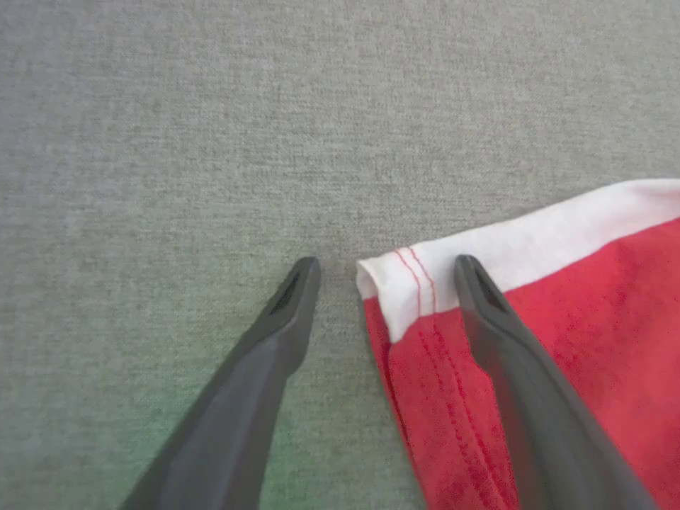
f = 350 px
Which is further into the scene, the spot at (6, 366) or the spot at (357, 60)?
the spot at (357, 60)

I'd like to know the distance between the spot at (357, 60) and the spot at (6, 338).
5.0 inches

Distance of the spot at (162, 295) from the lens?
3.8 inches

